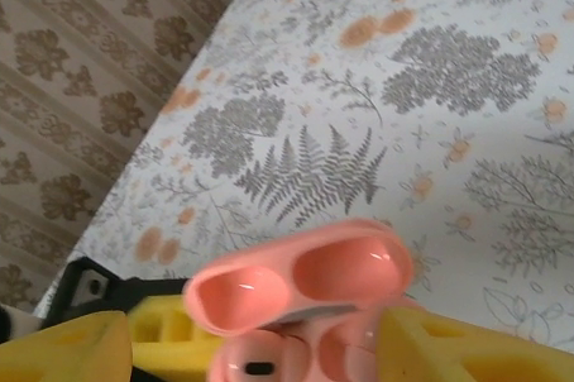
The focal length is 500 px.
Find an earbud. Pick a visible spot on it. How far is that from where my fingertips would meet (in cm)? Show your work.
Where the fingertips would meet: at (253, 331), depth: about 9.3 cm
Earbud: at (264, 362), depth: about 12.3 cm
Ahead = object depth - fingertip depth = 12.3 - 9.3 = 3.0 cm
Right of the fingertips: about 0.3 cm
Down from the fingertips: about 1.9 cm
Straight-line distance = sqrt(ahead^2 + right^2 + down^2) = sqrt(3.0^2 + 0.3^2 + 1.9^2) = 3.6 cm
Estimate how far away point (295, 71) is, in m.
0.521
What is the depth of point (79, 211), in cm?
69.8
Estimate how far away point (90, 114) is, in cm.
69.2
